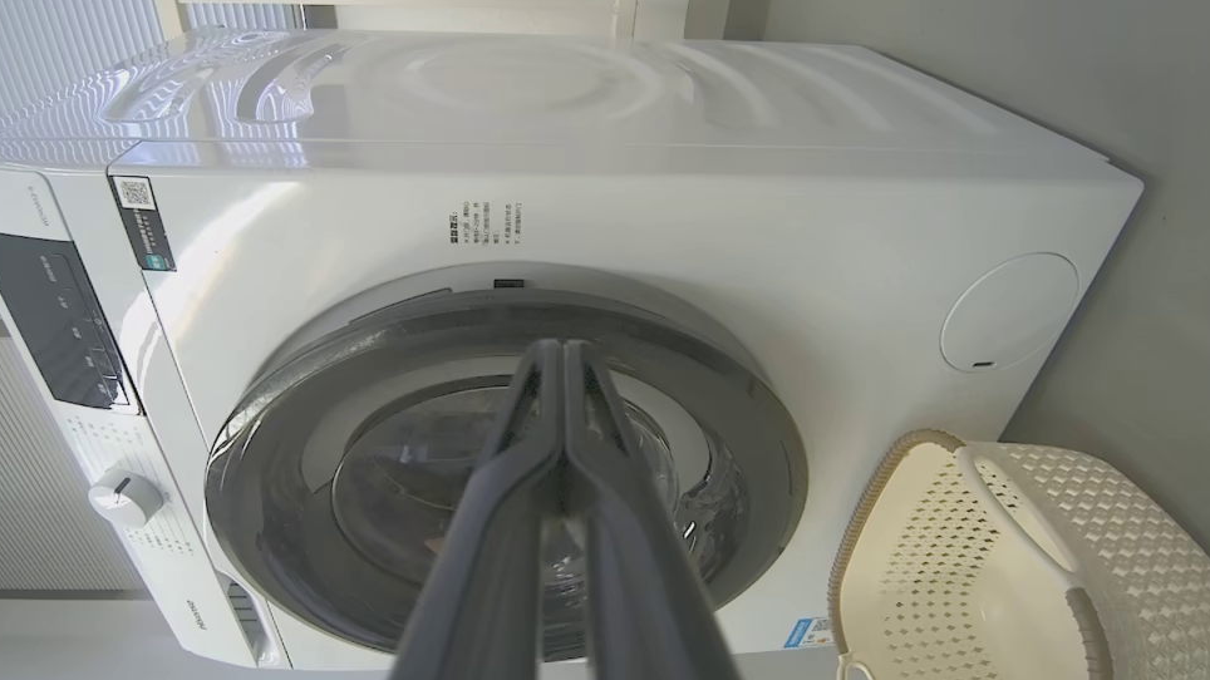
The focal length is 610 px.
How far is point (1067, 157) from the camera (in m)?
0.41
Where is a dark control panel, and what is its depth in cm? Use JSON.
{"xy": [49, 318], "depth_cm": 40.4}
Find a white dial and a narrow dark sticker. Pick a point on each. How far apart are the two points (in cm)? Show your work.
White dial: pixel (121, 497), depth ≈ 47.0 cm
Narrow dark sticker: pixel (146, 221), depth ≈ 36.7 cm
Difference across the image ≈ 23.1 cm
Depth difference = 47.0 - 36.7 = 10.3 cm
Total distance = √(difference across the image² + depth difference²) = √(23.1² + 10.3²) = 25.3 cm
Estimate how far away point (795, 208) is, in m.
0.38
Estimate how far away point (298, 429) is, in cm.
40.9
